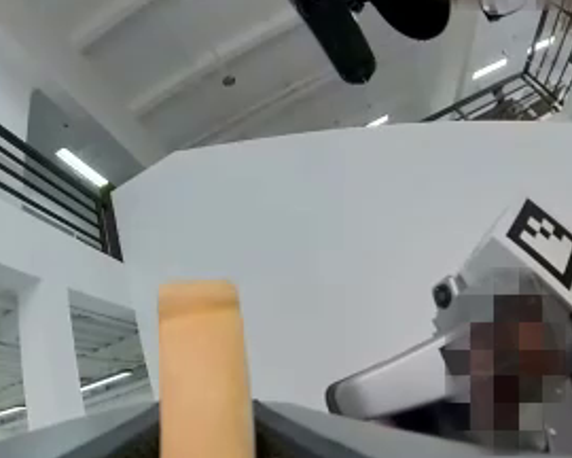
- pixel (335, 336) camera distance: 2.1m
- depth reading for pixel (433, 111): 8.1m
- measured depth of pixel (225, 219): 2.5m
